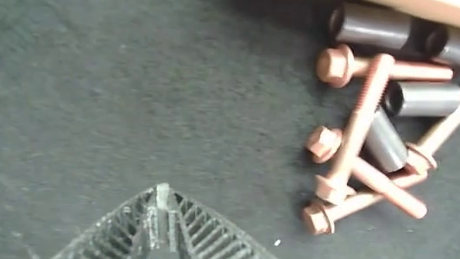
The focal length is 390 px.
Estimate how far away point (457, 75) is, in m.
0.202
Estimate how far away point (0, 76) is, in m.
0.173
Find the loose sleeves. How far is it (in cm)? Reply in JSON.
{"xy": [420, 100], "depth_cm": 18.9}
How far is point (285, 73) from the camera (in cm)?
18.9
